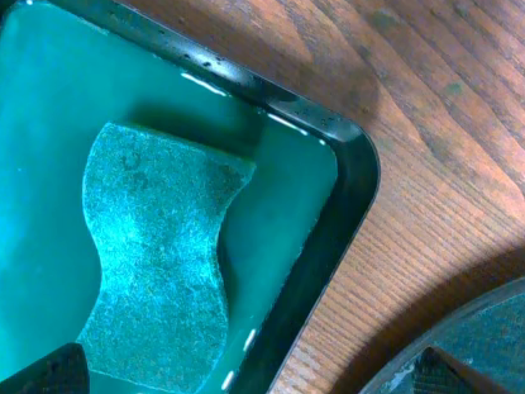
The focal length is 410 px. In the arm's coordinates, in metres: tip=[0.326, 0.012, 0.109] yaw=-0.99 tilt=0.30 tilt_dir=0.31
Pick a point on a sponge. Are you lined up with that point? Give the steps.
Sponge: at (154, 252)
Spot straight below the gripper: (230, 251)
Gap right in the picture ~ -0.034 m
Gap up in the picture ~ 0.005 m
Picture right, in the arm's axes = (cos(yaw), sin(yaw)) = (cos(-0.99), sin(-0.99)) = (0.549, -0.836)
Picture up, in the arm's axes = (-sin(yaw), cos(yaw)) = (0.836, 0.549)
Move = gap right * picture right + gap up * picture up = -0.034 * (0.549, -0.836) + 0.005 * (0.836, 0.549) = (-0.014, 0.031) m
Target = tip + move = (0.326, 0.012) + (-0.014, 0.031) = (0.312, 0.043) m
Length of the move = sqrt((-0.014)**2 + 0.031**2) = 0.034 m
Lined up (within 0.02 m)? 0.034 >= 0.02, so no
